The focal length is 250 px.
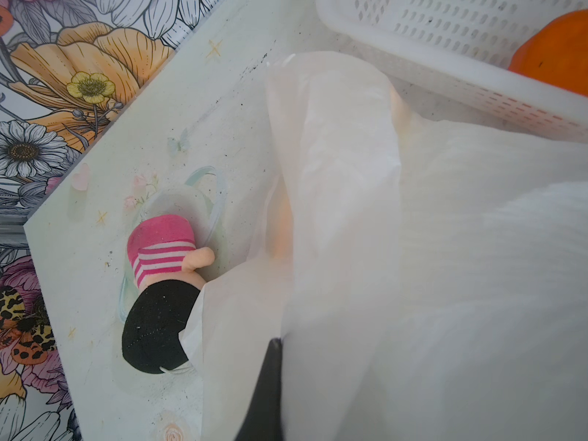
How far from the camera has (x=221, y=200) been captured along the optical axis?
0.348 meters

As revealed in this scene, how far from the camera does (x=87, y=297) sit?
16.53 inches

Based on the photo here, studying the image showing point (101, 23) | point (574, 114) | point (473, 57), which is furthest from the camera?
point (101, 23)

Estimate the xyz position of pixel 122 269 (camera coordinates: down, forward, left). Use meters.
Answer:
(0.076, 0.399, 0.283)

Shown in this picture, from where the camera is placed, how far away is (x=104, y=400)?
393 mm

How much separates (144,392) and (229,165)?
13.47 inches

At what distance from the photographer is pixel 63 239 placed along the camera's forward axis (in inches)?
17.66

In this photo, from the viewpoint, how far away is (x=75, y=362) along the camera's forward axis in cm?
41.9

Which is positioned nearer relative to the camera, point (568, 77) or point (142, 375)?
point (568, 77)

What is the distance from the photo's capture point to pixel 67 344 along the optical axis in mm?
428

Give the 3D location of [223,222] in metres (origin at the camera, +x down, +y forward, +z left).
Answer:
(0.001, 0.345, 0.100)

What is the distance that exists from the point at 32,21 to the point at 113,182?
8.51 inches

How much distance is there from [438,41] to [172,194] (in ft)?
1.286

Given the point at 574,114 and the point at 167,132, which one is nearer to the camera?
the point at 574,114

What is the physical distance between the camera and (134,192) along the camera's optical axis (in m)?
0.401

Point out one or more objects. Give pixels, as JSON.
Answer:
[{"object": "film", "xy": [436, 266]}]

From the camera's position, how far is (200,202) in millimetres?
359

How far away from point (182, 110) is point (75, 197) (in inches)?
10.68
